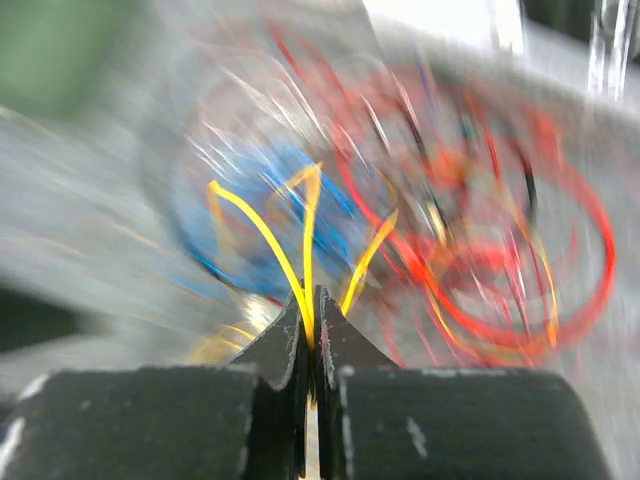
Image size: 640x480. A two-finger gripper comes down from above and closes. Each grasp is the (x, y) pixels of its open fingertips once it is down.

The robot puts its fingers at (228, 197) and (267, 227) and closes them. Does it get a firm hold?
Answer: No

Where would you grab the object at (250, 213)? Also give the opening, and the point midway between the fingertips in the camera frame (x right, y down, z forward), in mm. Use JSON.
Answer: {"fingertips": [[234, 219], [255, 197]], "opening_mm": 29, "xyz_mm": [-70, -31, 375]}

